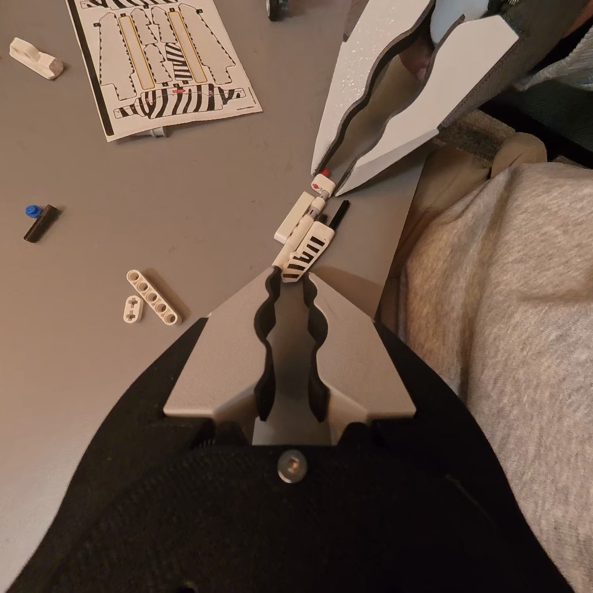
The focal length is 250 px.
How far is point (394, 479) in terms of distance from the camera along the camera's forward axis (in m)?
0.048

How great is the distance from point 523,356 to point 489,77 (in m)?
0.136

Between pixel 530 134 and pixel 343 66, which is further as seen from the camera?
pixel 530 134

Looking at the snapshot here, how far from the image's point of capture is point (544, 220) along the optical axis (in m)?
0.155

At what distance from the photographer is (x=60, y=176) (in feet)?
0.508

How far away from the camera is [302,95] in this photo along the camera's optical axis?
19.0cm

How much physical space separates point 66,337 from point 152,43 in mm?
215

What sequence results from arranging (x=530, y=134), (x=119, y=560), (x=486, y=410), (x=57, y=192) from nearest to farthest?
(x=119, y=560), (x=486, y=410), (x=57, y=192), (x=530, y=134)

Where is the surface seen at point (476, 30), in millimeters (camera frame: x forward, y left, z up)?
(111, -80, 119)

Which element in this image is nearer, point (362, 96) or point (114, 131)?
point (362, 96)

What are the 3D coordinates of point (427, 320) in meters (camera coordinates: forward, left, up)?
(0.179, -0.094, -0.017)

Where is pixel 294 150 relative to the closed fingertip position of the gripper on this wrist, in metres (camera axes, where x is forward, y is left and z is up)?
(0.026, 0.001, 0.090)

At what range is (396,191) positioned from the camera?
17.9 centimetres

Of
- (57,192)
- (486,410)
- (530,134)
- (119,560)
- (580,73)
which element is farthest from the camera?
(530,134)

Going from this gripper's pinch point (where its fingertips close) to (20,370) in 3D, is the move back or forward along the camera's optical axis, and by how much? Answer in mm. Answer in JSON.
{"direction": "back", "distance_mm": 24}

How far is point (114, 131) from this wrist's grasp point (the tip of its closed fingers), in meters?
0.150

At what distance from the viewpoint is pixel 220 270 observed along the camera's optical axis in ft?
0.503

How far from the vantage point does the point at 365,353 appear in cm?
8.1

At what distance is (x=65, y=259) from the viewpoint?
0.473 feet

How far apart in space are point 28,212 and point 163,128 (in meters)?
0.094

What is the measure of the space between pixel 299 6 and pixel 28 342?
315mm

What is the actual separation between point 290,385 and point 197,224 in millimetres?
114

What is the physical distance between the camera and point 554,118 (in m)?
0.288

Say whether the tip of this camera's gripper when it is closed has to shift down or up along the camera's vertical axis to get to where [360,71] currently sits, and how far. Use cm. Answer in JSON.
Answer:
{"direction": "up", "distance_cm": 10.3}

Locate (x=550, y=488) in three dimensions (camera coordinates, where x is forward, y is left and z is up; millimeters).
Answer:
(111, -113, -85)

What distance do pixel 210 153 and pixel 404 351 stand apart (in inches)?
6.85

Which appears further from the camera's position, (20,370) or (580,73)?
(580,73)
